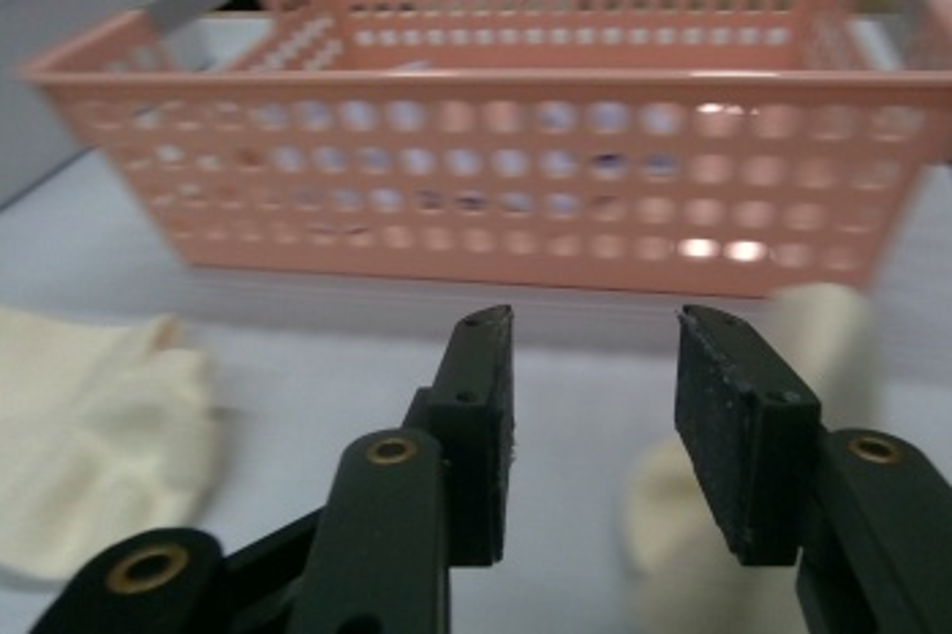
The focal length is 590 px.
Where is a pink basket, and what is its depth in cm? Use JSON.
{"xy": [662, 145], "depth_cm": 16.7}
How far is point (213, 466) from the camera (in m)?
0.17
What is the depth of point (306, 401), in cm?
19.0
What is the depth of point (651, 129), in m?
0.16
